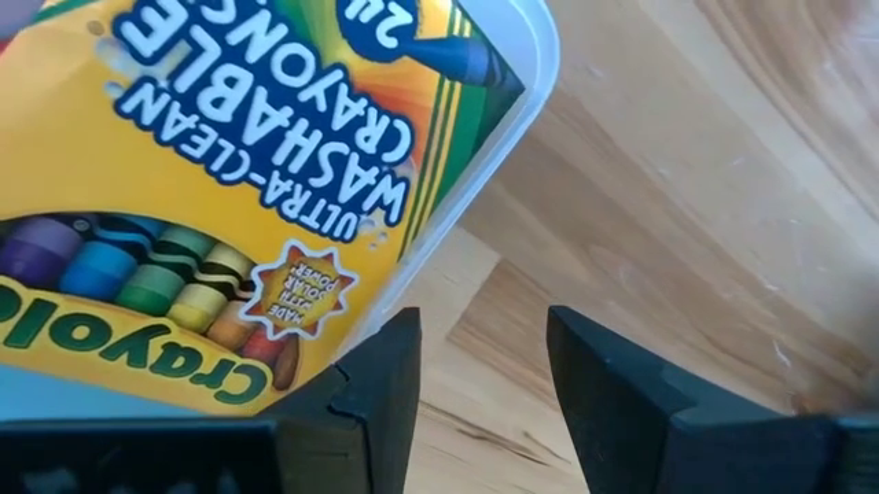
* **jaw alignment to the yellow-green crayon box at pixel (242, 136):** left by 4.9 cm and up by 4.6 cm
